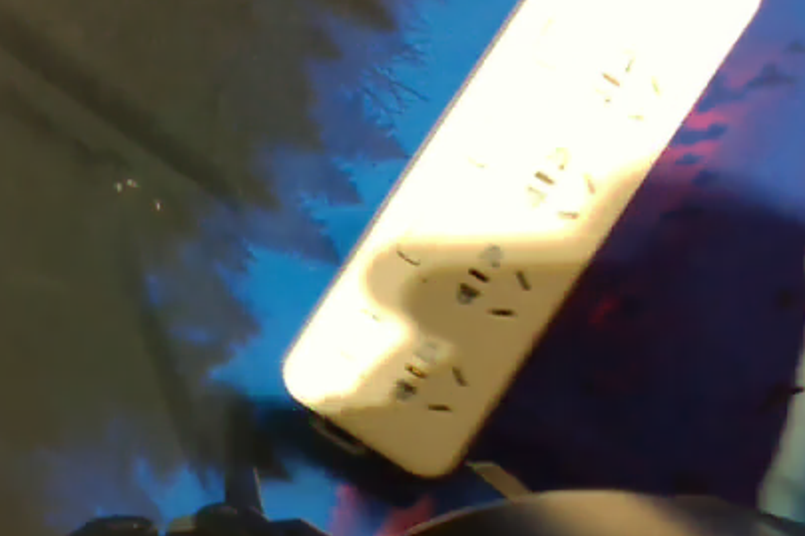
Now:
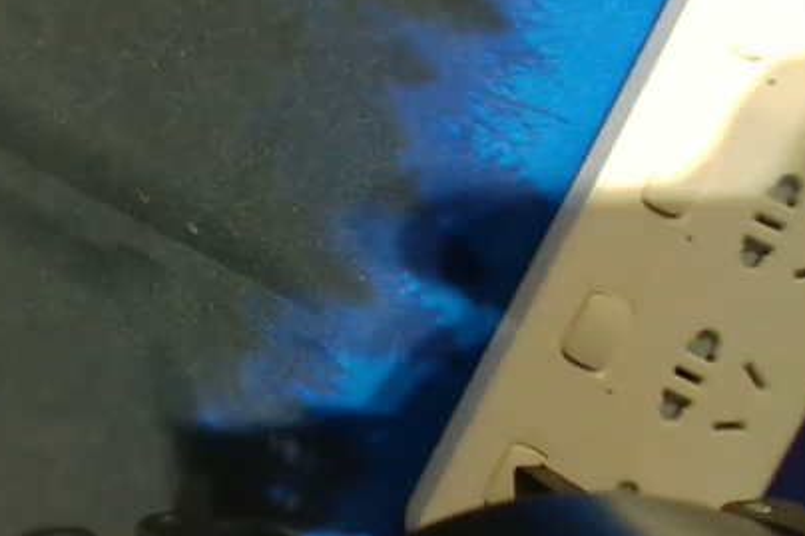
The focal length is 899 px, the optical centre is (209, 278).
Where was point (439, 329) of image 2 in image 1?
[322, 236]
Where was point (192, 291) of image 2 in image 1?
[151, 187]
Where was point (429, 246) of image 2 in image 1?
[322, 177]
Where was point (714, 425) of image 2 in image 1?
[491, 313]
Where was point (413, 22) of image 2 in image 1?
[330, 16]
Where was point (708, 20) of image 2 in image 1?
[521, 40]
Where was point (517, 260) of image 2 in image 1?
[381, 192]
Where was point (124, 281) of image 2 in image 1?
[103, 174]
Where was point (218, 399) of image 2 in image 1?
[160, 267]
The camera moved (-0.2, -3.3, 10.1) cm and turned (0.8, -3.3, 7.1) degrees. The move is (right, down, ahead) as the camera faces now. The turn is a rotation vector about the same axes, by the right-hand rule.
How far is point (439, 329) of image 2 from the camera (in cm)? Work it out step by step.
In image 1: (322, 236)
Lens distortion: small
Without the rotation = (322, 236) rotated by (-0.8, 3.3, -7.1) degrees = (369, 231)
Parallax in y = 231 - 329 = -98 px
Pixels from centre = 231 - 278 = -47 px
Depth = (focal length · move down - pixels from centre · move ahead) / parallax = (899 · (-3.3) - (-47) · 10.1) / (-98) = (-2966.7 - (-474.7)) / (-98) = -2492 / (-98) = 25.4 cm
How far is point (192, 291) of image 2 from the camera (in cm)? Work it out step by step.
In image 1: (151, 187)
Lens distortion: small
Without the rotation = (151, 187) rotated by (-0.8, 3.3, -7.1) degrees = (193, 204)
Parallax in y = 204 - 291 = -87 px
Pixels from centre = 204 - 278 = -74 px
Depth = (focal length · move down - pixels from centre · move ahead) / parallax = (899 · (-3.3) - (-74) · 10.1) / (-87) = (-2966.7 - (-747.4)) / (-87) = -2219.3 / (-87) = 25.5 cm
